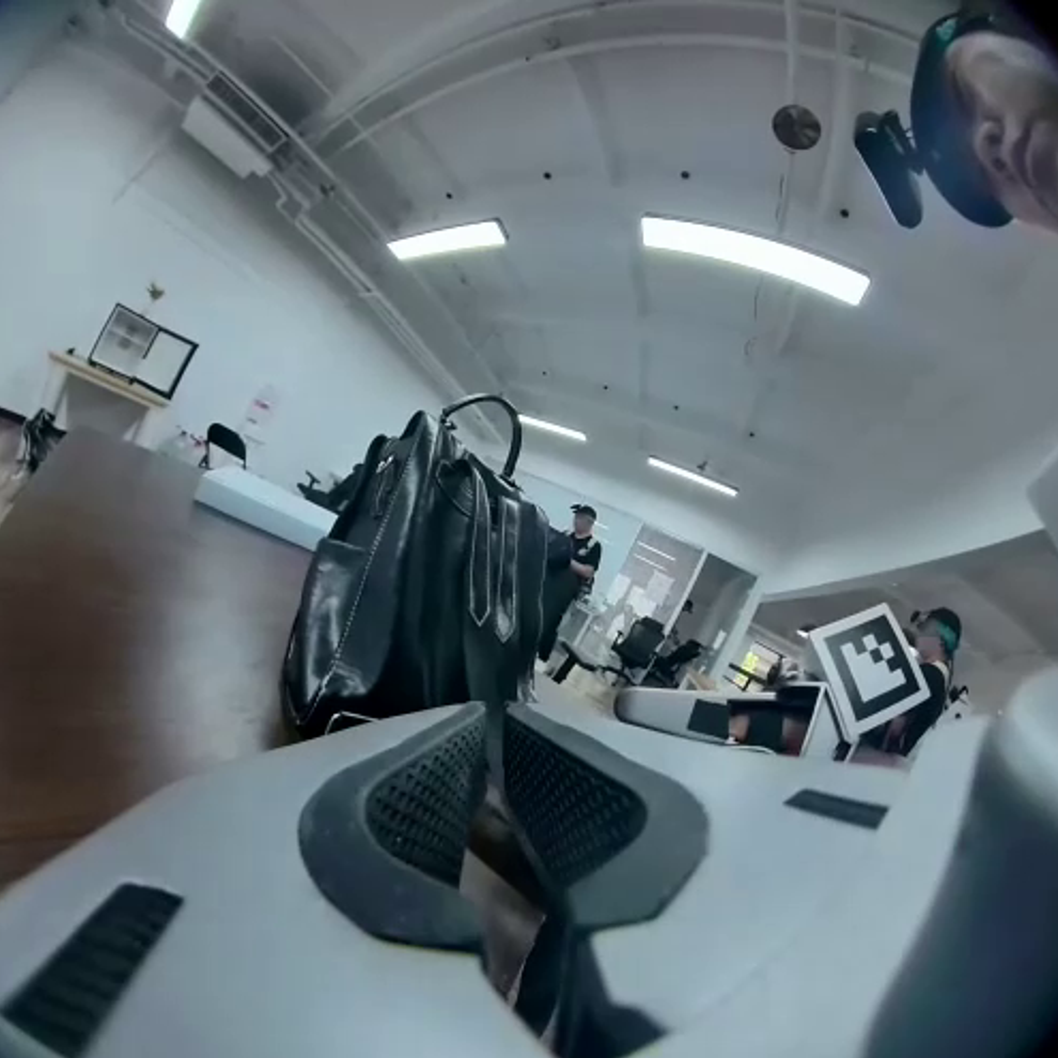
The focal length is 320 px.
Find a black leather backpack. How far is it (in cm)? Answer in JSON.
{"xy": [417, 576], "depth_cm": 27.3}
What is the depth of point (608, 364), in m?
4.067
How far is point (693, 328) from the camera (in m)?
2.699
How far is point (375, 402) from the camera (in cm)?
424.5
